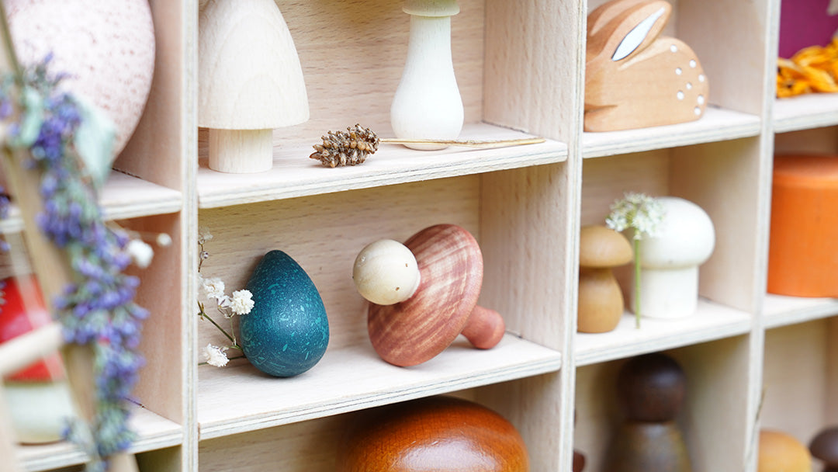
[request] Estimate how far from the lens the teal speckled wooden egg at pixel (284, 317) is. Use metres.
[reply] 0.554 m.
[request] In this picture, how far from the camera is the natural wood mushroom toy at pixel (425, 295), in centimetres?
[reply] 56.9 cm.
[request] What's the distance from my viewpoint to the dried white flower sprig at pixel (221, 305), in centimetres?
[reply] 56.1 cm.
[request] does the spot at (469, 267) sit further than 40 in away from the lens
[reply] No.
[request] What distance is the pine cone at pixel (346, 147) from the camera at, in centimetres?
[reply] 54.3 cm.
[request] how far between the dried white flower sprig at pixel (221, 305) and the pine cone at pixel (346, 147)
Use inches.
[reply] 2.9 in.
